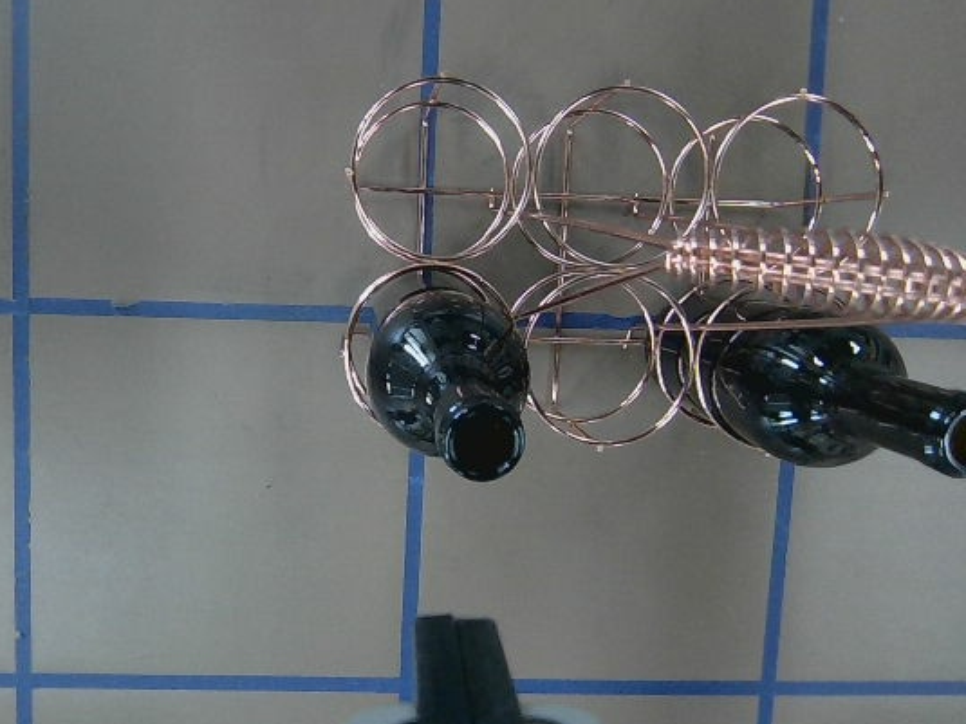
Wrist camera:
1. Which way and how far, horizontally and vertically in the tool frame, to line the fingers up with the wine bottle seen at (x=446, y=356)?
Right: 1.0 cm, up: 3.9 cm
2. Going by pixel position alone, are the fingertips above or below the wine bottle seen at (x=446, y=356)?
Below
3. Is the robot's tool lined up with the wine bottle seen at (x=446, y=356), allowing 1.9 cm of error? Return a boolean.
False
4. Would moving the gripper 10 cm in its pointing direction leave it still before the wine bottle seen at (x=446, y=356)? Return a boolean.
True
